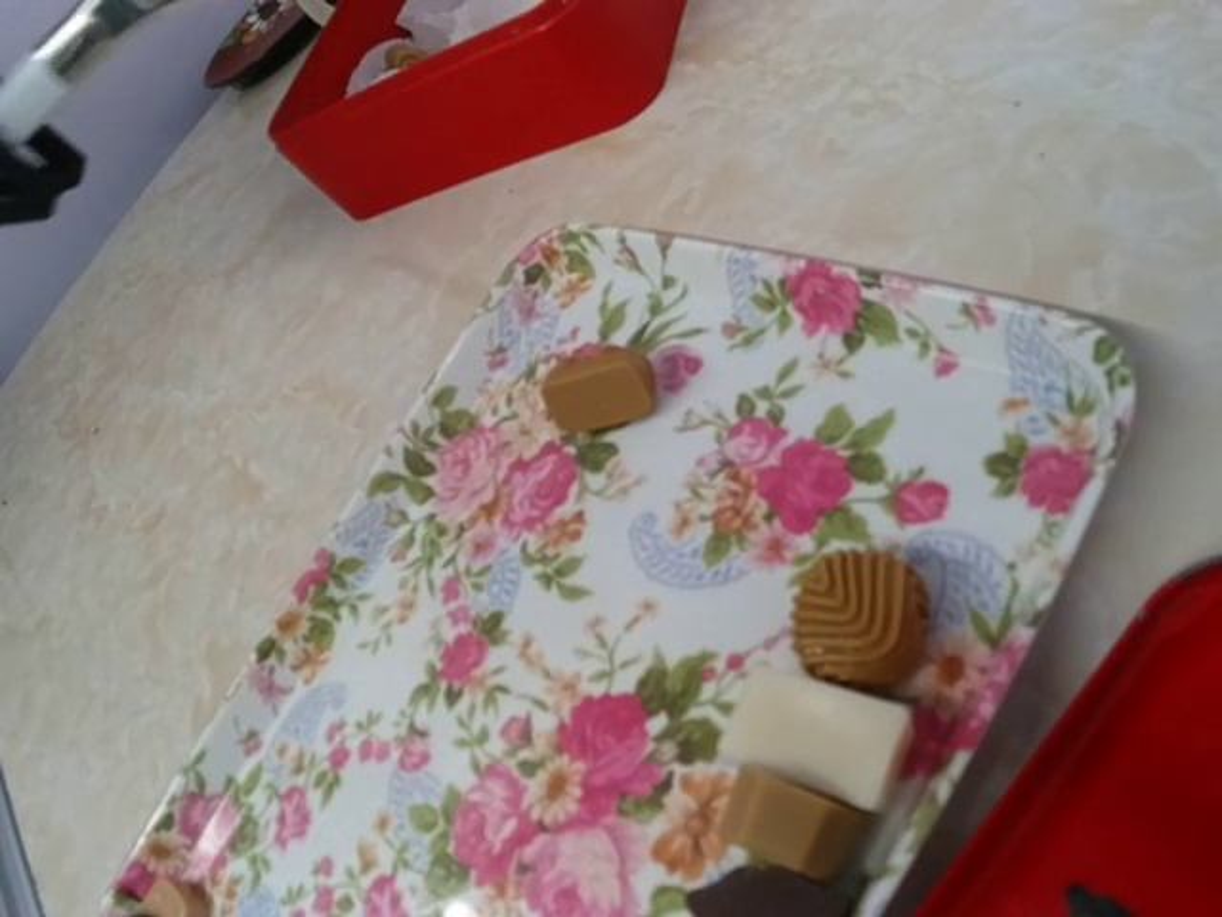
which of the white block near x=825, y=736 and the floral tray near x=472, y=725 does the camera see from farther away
The floral tray
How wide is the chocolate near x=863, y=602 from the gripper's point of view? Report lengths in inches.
1.1 in
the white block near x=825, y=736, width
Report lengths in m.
0.020 m
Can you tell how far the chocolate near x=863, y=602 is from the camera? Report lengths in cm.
19.2 cm
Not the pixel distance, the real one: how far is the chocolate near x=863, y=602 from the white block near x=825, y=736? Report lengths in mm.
28 mm
